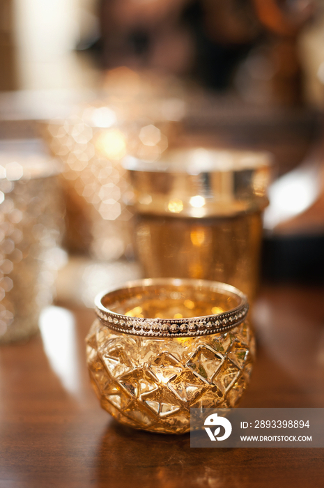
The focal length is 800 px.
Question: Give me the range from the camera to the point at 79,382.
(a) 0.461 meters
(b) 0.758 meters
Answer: a

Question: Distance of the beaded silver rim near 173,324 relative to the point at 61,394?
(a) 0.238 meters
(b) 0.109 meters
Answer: b

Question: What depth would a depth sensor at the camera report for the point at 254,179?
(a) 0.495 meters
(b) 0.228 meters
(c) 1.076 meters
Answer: a

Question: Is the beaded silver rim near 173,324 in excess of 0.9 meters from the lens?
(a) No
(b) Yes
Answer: a

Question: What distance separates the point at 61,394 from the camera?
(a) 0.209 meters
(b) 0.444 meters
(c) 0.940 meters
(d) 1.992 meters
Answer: b

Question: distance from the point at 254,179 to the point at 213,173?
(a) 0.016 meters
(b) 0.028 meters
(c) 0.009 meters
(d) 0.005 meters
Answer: b

